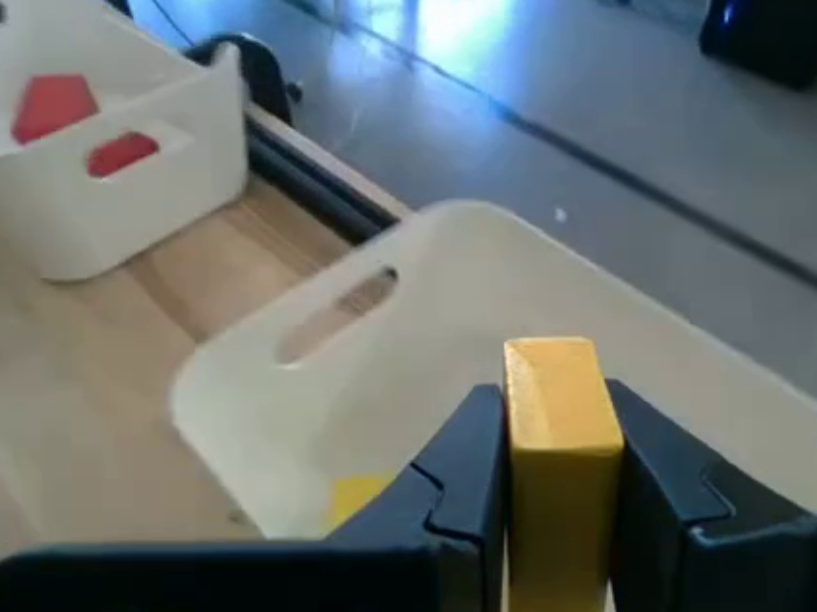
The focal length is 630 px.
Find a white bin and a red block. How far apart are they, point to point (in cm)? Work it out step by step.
White bin: pixel (80, 221), depth ~ 29.0 cm
Red block: pixel (58, 99), depth ~ 37.1 cm
Gap across the image ~ 10.7 cm
Depth gap = 37.1 - 29.0 = 8.1 cm
Straight-line distance = sqrt(gap across the image**2 + depth gap**2) = sqrt(10.7**2 + 8.1**2) = 13.4 cm
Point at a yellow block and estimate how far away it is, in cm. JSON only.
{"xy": [561, 414], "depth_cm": 8.7}
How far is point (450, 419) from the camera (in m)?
0.09
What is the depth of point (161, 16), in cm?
238.0
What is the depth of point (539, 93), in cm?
224.6
